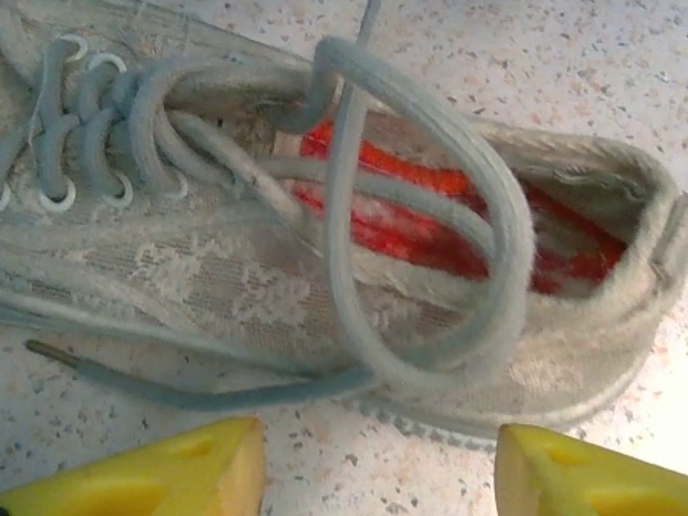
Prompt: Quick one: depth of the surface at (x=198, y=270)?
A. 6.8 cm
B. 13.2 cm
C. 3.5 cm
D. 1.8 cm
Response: B

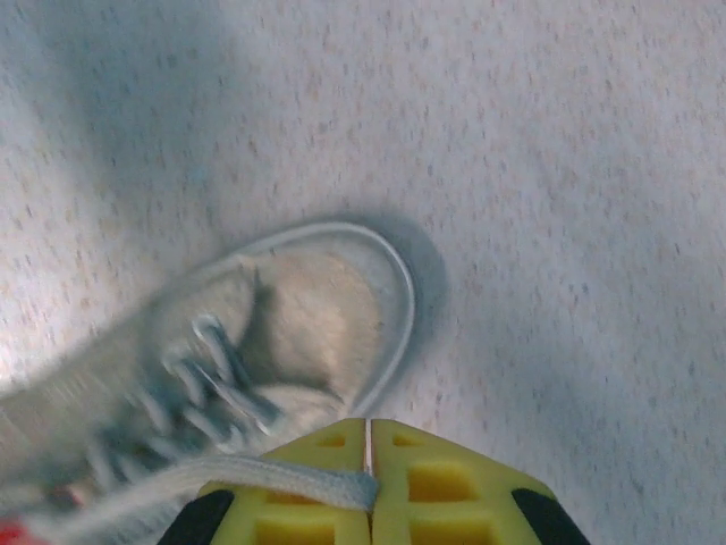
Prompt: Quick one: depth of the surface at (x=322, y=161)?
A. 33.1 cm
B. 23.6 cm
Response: B

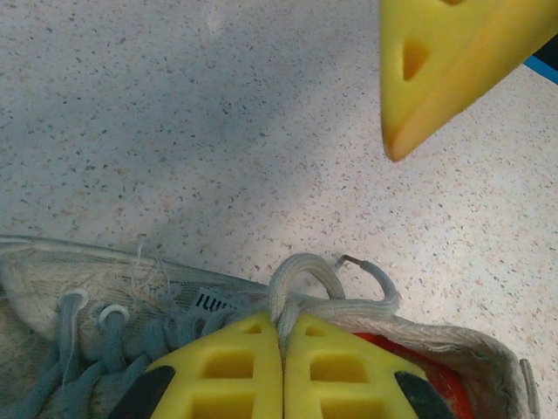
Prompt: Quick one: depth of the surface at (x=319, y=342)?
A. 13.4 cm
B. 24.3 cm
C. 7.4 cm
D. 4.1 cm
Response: C

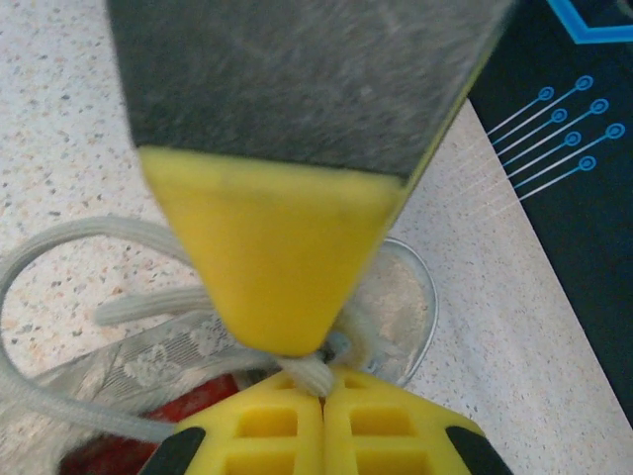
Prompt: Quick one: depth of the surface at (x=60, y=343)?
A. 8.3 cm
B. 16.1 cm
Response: B

